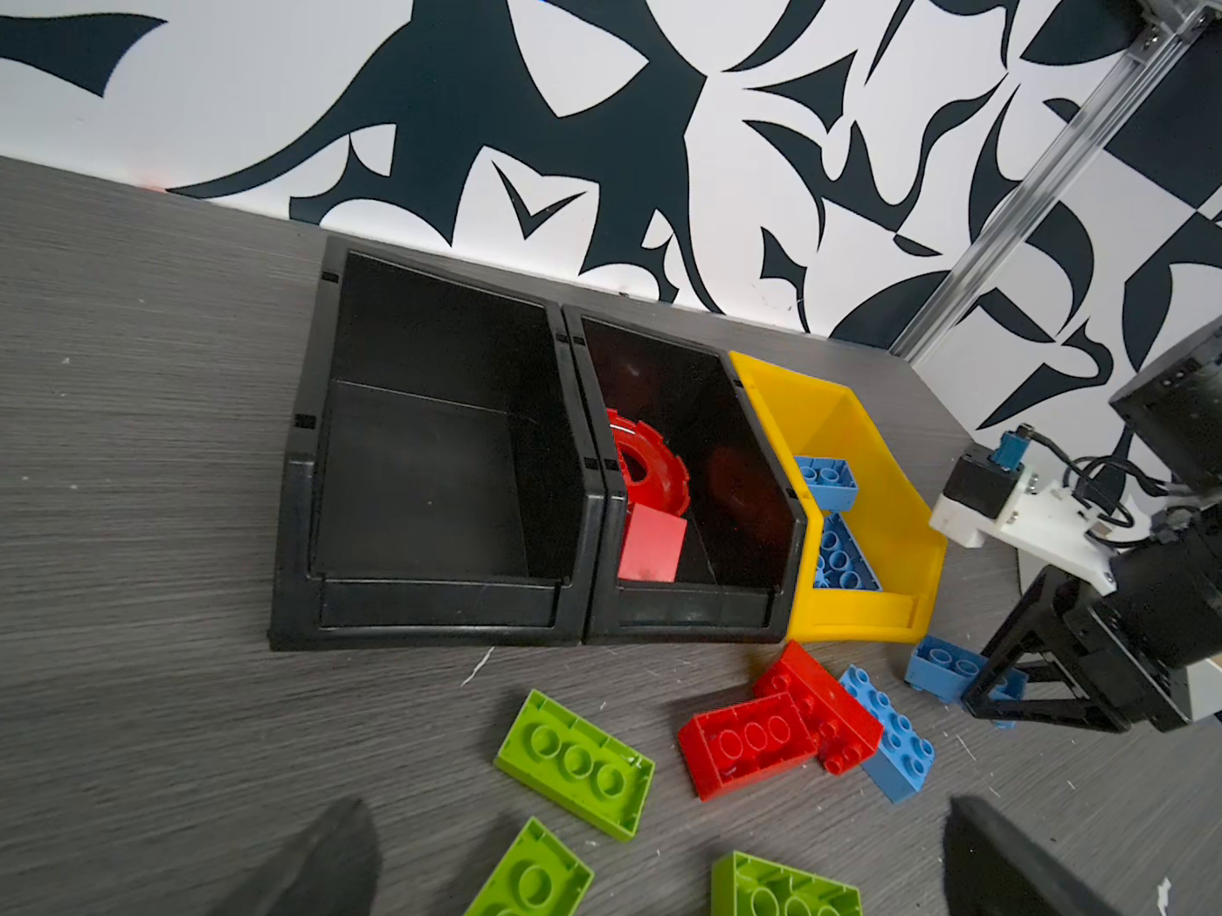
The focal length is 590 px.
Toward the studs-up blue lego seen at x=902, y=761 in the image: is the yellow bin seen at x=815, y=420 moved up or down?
down
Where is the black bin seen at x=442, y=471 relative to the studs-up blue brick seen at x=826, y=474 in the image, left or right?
left
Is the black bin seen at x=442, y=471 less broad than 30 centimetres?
yes
